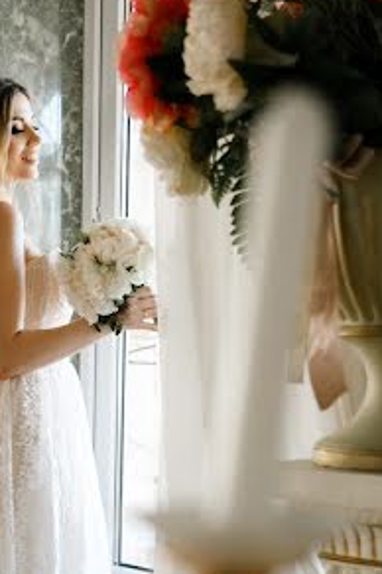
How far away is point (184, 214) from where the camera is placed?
2.51 m

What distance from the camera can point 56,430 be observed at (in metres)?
3.11

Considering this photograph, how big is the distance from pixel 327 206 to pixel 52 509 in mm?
1695

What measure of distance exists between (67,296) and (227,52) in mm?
1642

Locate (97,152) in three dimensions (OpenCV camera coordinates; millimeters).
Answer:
(-259, -370, 3671)

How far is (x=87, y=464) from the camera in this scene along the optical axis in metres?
3.15

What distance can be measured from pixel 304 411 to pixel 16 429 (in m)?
1.03

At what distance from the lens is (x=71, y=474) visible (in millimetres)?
3101

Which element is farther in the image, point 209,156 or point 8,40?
point 8,40

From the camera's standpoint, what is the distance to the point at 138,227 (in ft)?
10.1

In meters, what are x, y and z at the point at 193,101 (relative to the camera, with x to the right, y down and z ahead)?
(0.00, -0.22, 1.60)

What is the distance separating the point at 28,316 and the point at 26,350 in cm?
16

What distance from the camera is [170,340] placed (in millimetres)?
2559

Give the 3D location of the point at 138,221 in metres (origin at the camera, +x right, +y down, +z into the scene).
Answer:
(-0.13, -0.17, 3.39)

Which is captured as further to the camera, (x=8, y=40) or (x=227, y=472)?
(x=8, y=40)

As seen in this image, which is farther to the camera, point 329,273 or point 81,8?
point 81,8

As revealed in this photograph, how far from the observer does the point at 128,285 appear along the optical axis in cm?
297

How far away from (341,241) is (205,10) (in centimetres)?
30

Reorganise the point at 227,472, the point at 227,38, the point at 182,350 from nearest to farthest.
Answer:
the point at 227,472 < the point at 227,38 < the point at 182,350

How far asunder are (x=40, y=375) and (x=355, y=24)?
1.75 meters

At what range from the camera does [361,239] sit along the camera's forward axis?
1512 millimetres

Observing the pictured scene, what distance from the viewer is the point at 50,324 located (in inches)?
126

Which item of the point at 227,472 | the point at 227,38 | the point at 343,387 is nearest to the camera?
the point at 227,472
